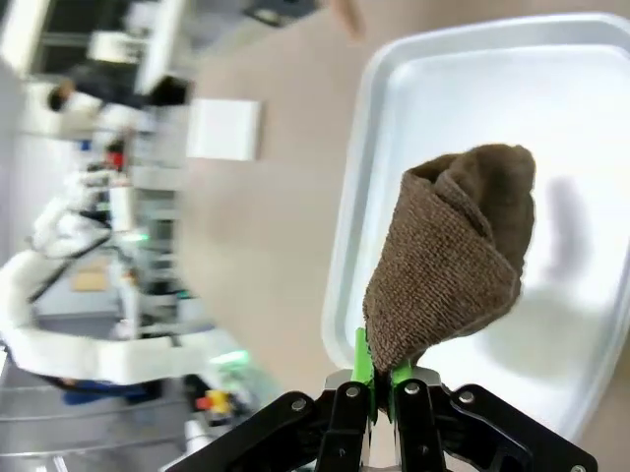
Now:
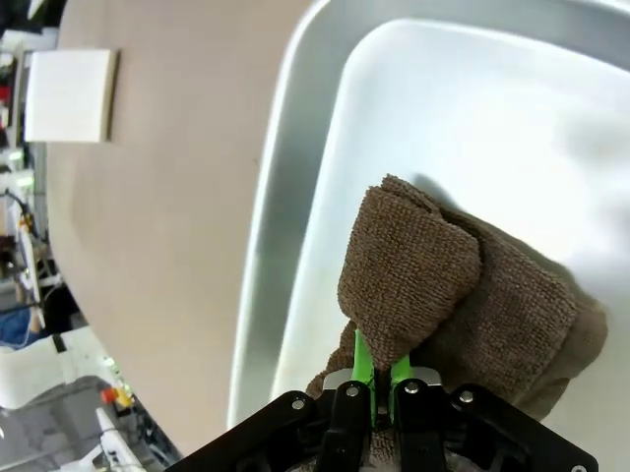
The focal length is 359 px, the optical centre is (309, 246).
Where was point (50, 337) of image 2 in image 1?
[165, 337]
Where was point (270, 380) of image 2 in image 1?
[362, 257]
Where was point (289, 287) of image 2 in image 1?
[372, 194]
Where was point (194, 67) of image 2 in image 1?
[317, 104]
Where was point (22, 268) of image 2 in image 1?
[117, 319]
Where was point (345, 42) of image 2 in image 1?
[387, 79]
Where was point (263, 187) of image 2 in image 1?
[358, 140]
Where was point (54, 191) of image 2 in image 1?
[187, 217]
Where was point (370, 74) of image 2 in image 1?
[398, 90]
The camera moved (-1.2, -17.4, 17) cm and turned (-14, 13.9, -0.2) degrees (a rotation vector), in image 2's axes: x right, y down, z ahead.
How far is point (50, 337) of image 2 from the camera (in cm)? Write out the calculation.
Same point in image 1: (165, 337)
Lens distortion: too large to triangulate
Depth by eye ≈ 65.2 cm
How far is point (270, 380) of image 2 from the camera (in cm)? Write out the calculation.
Same point in image 1: (362, 257)
Lens distortion: small
With the camera's turn undone = (362, 257) rotated by (14, -13.9, 0.2) degrees = (274, 168)
Parallax in y = 168 - 380 = -212 px
Pixels from centre = 168 - 246 = -78 px
Depth = (focal length × move down - pixels from centre × move ahead) / parallax = (359 × (-17.4) - (-78) × 17) / (-212) = (-6246.6 - (-1326)) / (-212) = -4920.6 / (-212) = 23.2 cm
